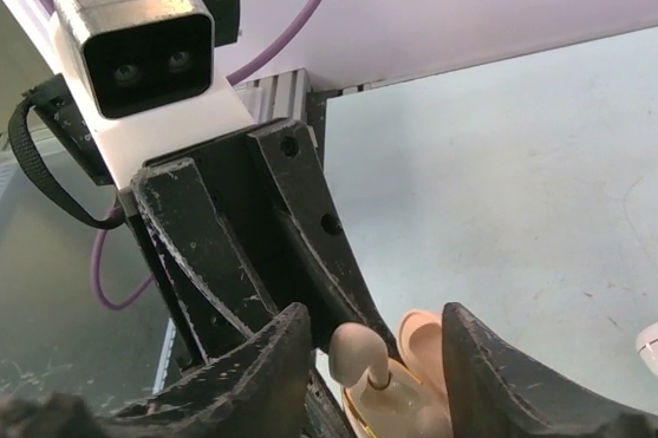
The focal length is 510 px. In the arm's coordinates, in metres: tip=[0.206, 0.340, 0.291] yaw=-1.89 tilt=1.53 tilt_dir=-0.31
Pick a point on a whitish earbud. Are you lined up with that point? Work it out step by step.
Whitish earbud: at (356, 348)
Going straight down, the gripper lands at: (378, 323)
Error right in the image ≈ -0.005 m
Error up in the image ≈ -0.010 m
Image right, in the arm's axes = (cos(yaw), sin(yaw)) = (cos(-1.89), sin(-1.89)) = (-0.314, -0.949)
Image up, in the arm's axes = (-sin(yaw), cos(yaw)) = (0.949, -0.314)
Move = error right * image right + error up * image up = -0.005 * (-0.314, -0.949) + (-0.010) * (0.949, -0.314) = (-0.008, 0.008) m
New position = tip + move = (0.206, 0.340) + (-0.008, 0.008) = (0.198, 0.348) m
Length of the move = sqrt((-0.008)^2 + 0.008^2) = 0.011 m
Lined up (within 0.02 m)? 0.011 < 0.02, so yes
